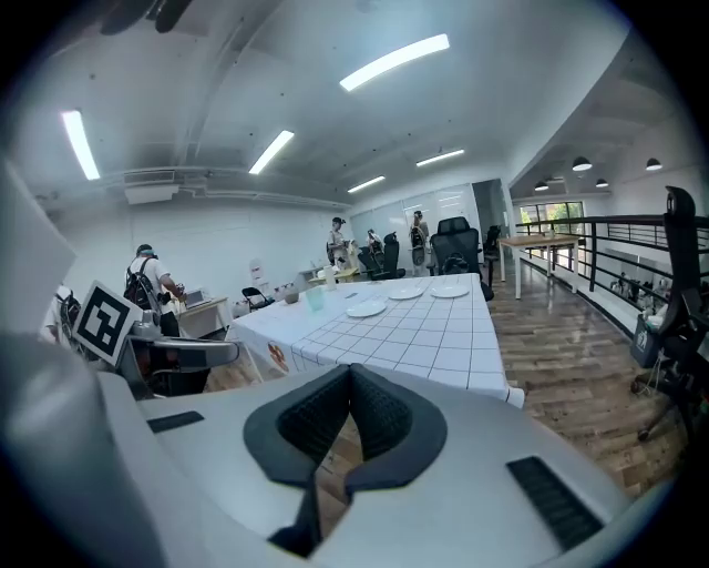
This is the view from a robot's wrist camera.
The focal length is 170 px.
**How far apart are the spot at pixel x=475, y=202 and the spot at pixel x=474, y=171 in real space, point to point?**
Approx. 0.90 m

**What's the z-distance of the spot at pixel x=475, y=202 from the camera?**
Approx. 3.89 m

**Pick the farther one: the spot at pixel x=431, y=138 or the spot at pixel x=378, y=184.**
The spot at pixel x=378, y=184

